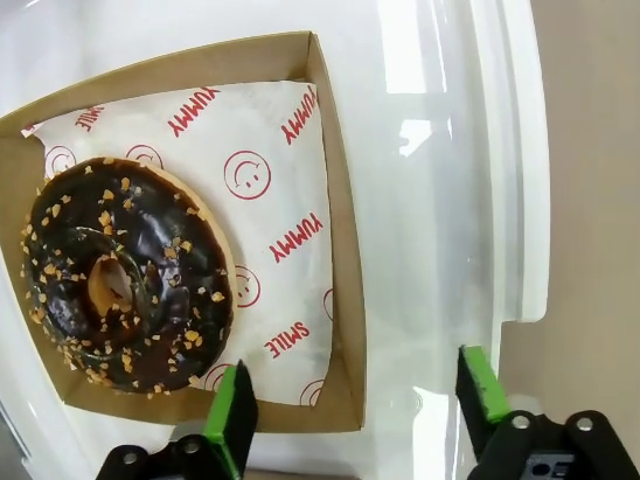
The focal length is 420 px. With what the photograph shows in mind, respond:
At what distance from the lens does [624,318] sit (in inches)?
5.99

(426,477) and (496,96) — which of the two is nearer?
(496,96)

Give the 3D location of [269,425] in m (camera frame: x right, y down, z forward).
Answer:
(-0.021, 0.078, 0.165)

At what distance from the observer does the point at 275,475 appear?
0.191m

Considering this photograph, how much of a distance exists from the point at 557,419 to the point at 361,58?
0.603 feet

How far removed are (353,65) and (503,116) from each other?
52 mm

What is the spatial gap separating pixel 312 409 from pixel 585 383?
12.8cm

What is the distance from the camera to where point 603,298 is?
0.151 meters

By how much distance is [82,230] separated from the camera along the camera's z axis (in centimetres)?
13.5

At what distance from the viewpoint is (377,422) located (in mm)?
177

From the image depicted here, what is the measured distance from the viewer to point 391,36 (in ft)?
0.425

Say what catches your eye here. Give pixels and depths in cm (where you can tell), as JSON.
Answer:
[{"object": "cardboard box", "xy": [341, 255], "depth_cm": 15.1}, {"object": "chocolate donut", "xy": [125, 278]}]

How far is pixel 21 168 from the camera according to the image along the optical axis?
0.150 meters

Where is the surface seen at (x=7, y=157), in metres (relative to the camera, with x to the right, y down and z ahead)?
(-0.133, -0.036, 0.144)

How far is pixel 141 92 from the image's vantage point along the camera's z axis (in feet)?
0.469

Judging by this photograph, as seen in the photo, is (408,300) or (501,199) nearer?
(501,199)

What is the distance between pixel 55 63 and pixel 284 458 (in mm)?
212

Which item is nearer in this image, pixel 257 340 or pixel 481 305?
pixel 481 305
